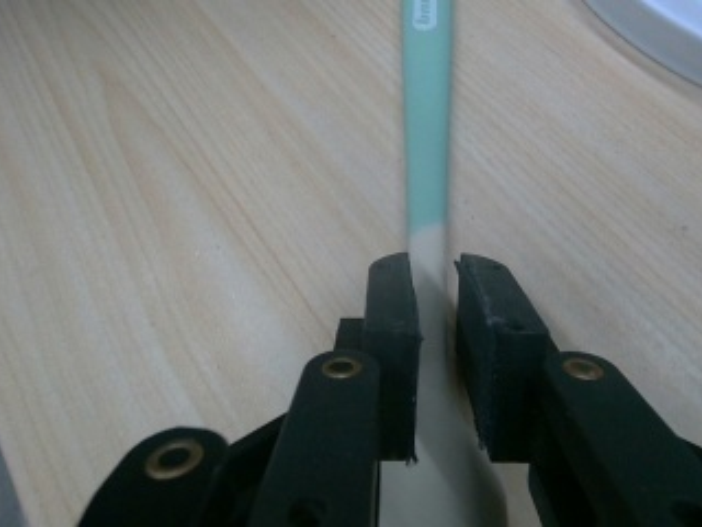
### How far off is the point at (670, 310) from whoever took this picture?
About 4 inches.

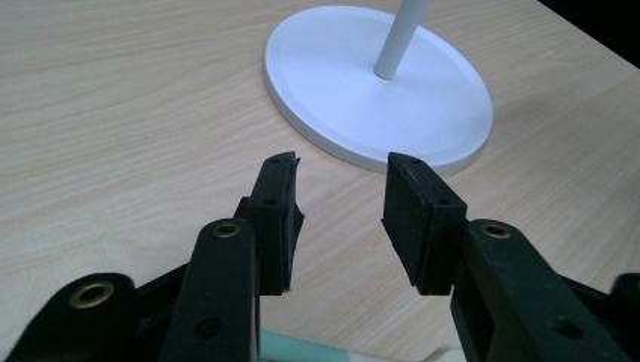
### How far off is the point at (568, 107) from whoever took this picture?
About 14 inches.

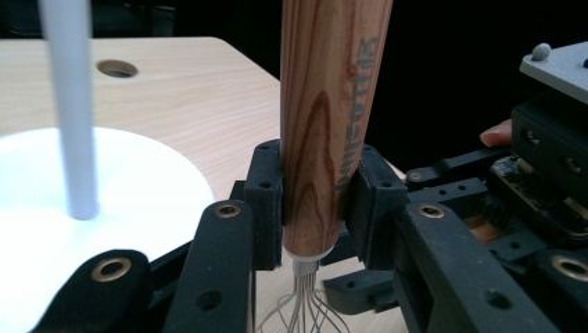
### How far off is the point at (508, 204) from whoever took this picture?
About 6 inches.

